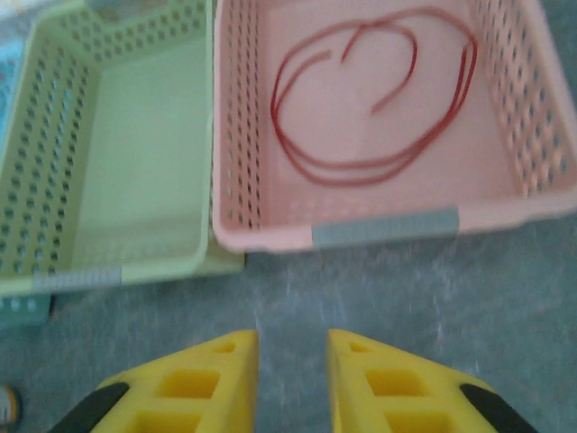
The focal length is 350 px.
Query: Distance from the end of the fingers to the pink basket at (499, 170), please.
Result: Roughly 237 mm
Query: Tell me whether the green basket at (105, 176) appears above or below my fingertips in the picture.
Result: Above
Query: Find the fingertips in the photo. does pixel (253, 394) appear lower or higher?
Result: Lower
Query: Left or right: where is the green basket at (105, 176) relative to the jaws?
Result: Left
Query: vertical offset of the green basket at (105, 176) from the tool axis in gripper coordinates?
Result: Down: 56 mm
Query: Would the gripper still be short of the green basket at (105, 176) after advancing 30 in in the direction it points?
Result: No
